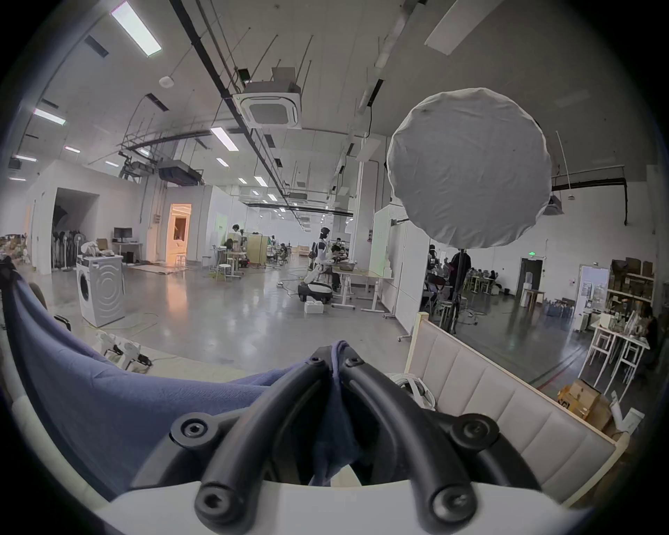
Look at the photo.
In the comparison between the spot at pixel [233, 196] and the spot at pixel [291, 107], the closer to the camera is the spot at pixel [291, 107].
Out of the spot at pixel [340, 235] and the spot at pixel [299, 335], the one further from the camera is the spot at pixel [340, 235].
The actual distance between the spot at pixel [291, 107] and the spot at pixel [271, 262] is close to 5.24 metres.
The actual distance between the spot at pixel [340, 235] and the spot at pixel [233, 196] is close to 4.31 metres.
